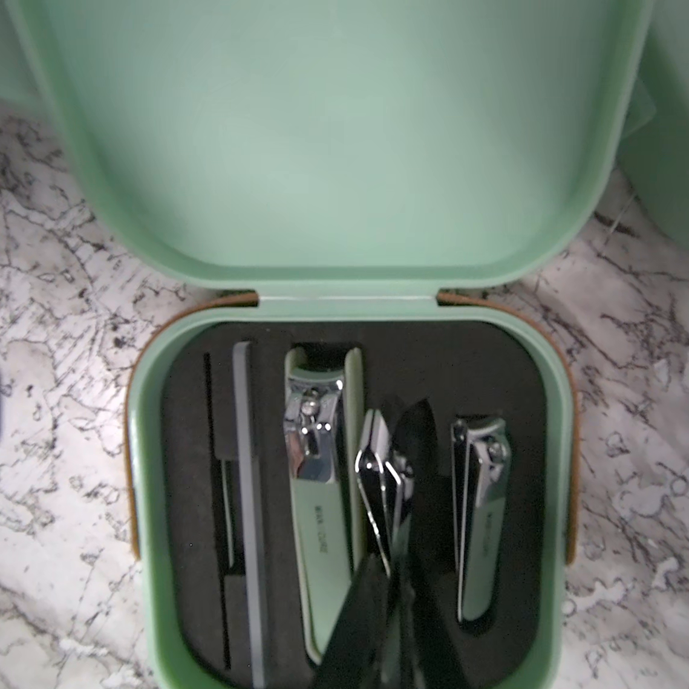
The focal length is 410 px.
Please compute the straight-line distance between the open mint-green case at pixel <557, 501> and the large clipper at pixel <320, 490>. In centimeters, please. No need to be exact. Looks like 6 cm.
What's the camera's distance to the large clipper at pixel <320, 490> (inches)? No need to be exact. Roughly 4 in from the viewpoint.
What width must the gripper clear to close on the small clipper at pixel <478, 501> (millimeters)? The small clipper at pixel <478, 501>: about 12 mm.
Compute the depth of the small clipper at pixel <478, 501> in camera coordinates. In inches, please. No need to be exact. The small clipper at pixel <478, 501> sits about 4 in away.
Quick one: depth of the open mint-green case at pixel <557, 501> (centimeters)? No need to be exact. It's roughly 10 cm from the lens.
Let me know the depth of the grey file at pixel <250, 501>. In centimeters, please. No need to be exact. The depth is 11 cm.
